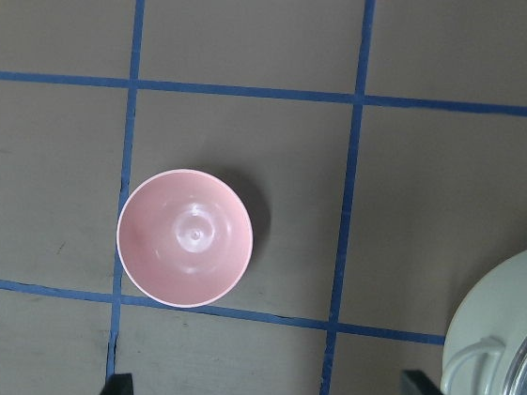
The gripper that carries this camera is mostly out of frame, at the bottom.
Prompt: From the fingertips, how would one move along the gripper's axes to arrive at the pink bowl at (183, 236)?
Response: 6.1 cm left; 1.4 cm up; 31.0 cm forward.

